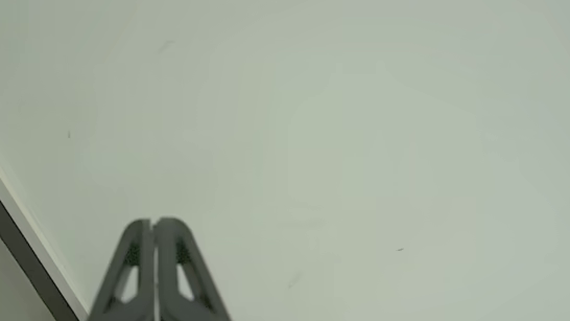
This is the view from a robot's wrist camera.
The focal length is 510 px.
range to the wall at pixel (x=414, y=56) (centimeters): 69
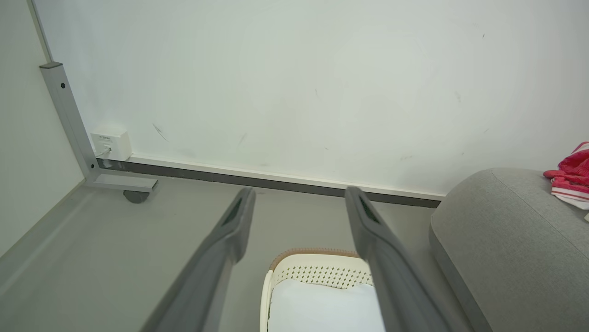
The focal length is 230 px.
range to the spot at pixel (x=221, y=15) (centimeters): 54
